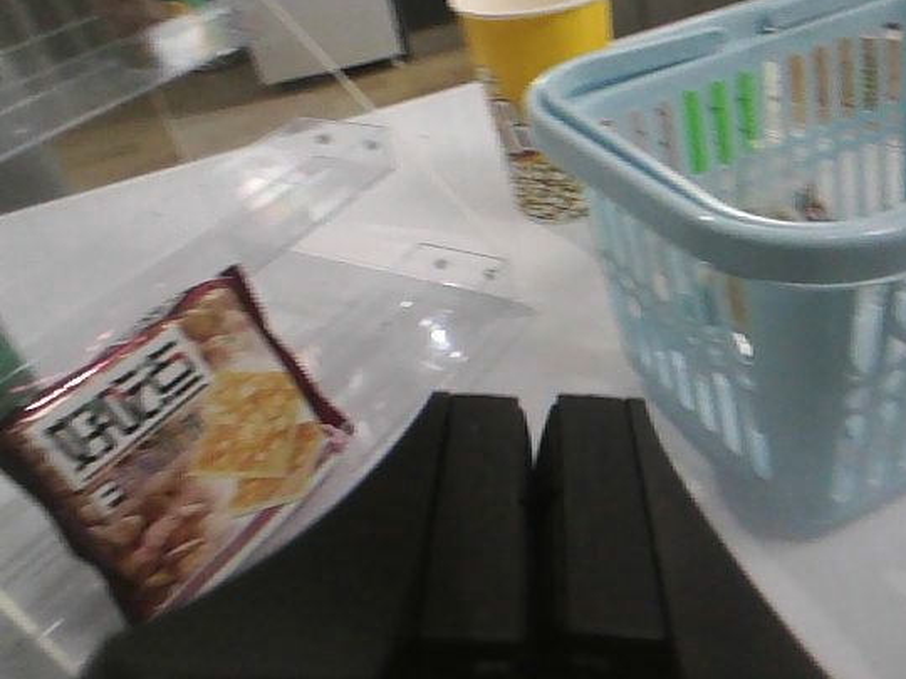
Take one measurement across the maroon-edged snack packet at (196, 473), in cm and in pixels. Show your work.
Physical size ≈ 12.0 cm
Endpoints: (107, 350), (251, 549)
Size in pixels = √((251 - 107)² + (549 - 350)²) = 246 px
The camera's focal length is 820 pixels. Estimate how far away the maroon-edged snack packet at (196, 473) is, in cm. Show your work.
Depth = focal length × physical size / size in pixels = 820 × 12.0 / 246 = 40.0 cm
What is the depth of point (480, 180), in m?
0.76
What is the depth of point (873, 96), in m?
0.53
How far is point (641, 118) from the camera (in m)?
0.46
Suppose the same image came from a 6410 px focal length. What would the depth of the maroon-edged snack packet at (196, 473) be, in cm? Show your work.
Depth = focal length × physical size / size in pixels = 6410 × 12.0 / 246 = 312.7 cm
